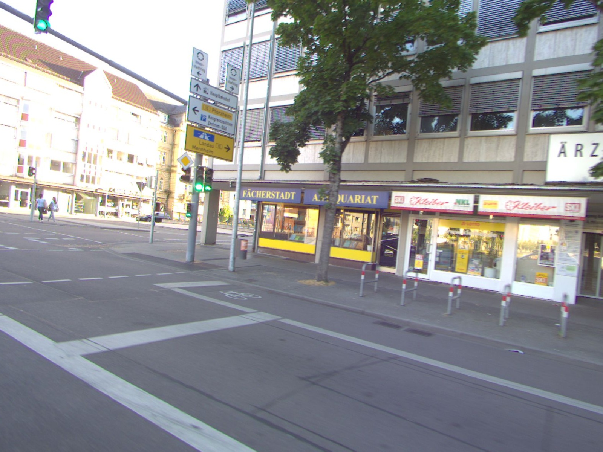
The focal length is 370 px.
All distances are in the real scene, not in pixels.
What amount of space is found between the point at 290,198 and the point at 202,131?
3958 mm

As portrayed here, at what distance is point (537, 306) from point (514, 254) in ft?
6.92

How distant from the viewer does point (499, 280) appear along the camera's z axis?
1163 cm

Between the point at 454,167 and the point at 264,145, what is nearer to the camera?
the point at 454,167

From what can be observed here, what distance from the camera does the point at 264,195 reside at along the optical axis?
15.4m

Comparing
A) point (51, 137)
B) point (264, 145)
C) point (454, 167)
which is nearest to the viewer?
point (454, 167)

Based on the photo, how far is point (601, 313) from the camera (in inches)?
372

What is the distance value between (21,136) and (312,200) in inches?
2112

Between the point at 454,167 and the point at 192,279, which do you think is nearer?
the point at 192,279

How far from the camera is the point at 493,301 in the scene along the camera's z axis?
9.95 m

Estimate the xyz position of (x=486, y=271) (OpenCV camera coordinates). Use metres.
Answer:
(6.20, 1.44, 12.05)

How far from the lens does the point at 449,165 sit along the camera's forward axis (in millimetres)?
12729

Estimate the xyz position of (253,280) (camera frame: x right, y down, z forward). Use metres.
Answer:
(-1.30, 1.43, 10.25)

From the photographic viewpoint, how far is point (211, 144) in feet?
43.1

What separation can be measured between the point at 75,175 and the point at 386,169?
165 feet

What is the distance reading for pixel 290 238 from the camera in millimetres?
17239

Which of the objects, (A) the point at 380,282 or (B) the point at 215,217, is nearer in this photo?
(A) the point at 380,282

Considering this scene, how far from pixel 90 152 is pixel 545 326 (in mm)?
57744

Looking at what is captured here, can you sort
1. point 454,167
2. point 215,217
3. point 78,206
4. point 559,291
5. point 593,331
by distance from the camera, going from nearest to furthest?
point 593,331
point 559,291
point 454,167
point 215,217
point 78,206

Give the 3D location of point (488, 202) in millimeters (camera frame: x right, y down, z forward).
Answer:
(5424, -647, 10497)

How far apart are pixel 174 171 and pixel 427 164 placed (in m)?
59.9

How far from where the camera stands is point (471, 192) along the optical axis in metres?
11.0

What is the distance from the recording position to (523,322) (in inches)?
306
